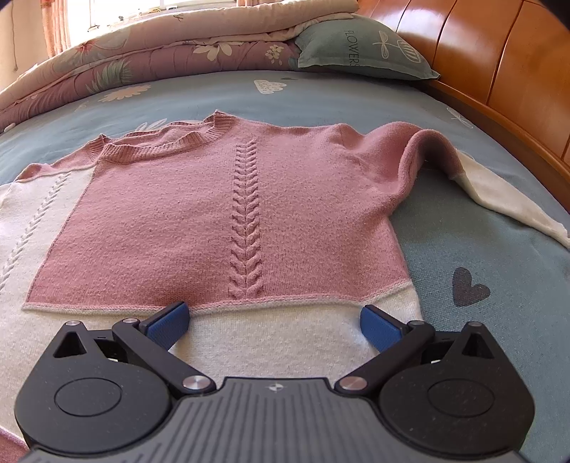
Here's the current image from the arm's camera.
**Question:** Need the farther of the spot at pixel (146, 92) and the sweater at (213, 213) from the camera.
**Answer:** spot at pixel (146, 92)

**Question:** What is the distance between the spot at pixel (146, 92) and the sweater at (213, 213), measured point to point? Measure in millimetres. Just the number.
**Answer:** 548

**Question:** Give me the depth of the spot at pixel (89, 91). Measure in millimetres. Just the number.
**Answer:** 593

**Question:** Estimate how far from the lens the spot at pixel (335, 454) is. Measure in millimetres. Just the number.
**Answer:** 36

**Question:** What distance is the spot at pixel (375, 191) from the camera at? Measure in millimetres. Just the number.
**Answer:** 210

